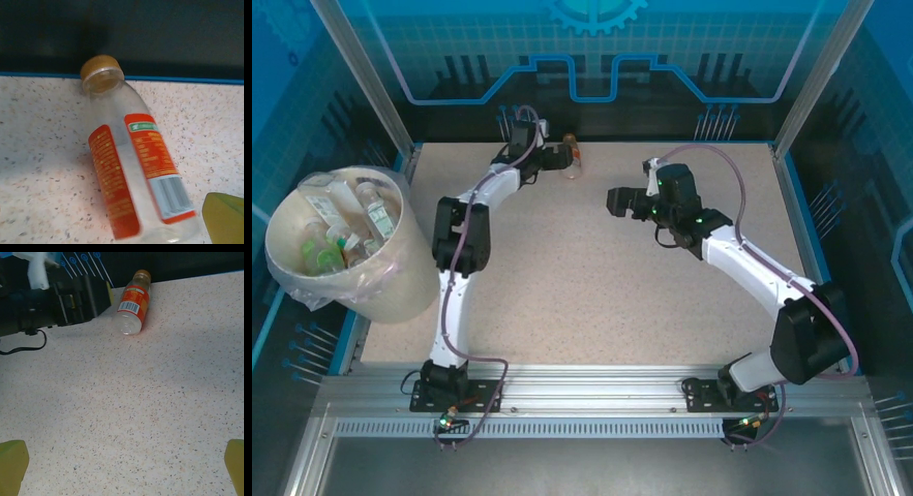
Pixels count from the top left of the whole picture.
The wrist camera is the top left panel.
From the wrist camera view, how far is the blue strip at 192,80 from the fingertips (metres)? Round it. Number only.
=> 0.25
